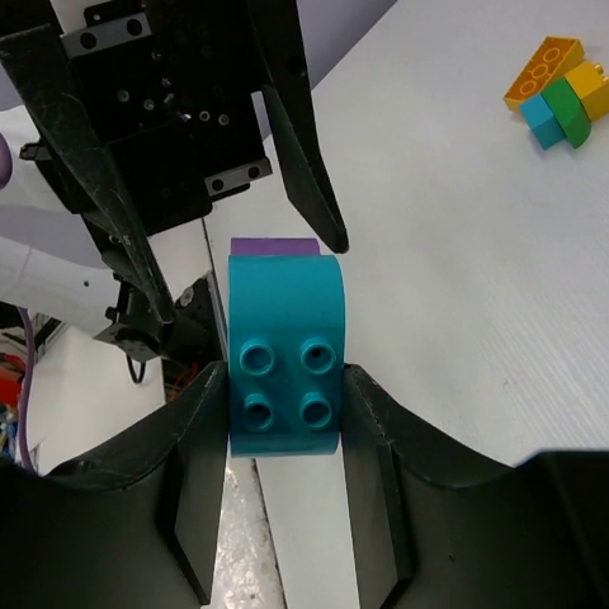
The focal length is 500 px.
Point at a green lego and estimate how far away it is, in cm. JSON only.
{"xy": [561, 98], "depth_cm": 39.2}
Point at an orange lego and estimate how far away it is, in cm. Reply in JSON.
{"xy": [558, 56], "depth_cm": 41.6}
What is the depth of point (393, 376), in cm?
44.5
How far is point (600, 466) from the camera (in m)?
0.03
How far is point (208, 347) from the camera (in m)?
0.64
